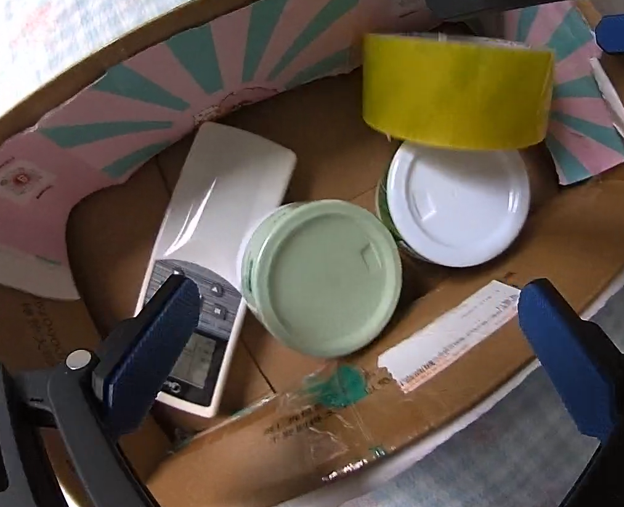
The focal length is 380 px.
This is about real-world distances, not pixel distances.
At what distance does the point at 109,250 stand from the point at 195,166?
7.3 cm

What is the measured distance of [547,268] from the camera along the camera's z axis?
0.140 metres

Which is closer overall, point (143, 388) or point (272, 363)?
point (143, 388)

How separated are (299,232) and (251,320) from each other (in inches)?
2.84

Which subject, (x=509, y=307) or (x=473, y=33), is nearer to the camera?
(x=509, y=307)

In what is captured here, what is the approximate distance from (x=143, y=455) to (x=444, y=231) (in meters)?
0.186

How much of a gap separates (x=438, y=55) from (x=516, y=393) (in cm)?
19.5

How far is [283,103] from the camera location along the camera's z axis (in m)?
0.196

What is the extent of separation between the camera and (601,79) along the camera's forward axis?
0.397 feet

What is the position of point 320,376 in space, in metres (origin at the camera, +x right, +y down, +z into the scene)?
(0.003, 0.061, 0.180)

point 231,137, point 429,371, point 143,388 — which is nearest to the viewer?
point 143,388

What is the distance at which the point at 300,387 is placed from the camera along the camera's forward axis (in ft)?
0.604

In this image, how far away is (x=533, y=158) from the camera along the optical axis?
0.193 metres

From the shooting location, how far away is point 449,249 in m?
0.154

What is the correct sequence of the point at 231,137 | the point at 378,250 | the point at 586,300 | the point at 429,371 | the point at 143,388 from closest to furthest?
the point at 143,388 → the point at 586,300 → the point at 429,371 → the point at 378,250 → the point at 231,137

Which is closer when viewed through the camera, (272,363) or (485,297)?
(485,297)

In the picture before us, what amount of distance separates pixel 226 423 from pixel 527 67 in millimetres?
213

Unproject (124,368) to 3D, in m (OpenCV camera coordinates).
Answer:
(-0.043, 0.028, 0.078)

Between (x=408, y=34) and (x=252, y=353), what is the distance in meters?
0.187

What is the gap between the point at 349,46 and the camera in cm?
16.1

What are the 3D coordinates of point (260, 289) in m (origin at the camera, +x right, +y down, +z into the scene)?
(-0.020, 0.014, 0.145)

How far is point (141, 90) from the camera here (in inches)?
4.77

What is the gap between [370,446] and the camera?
0.115 m
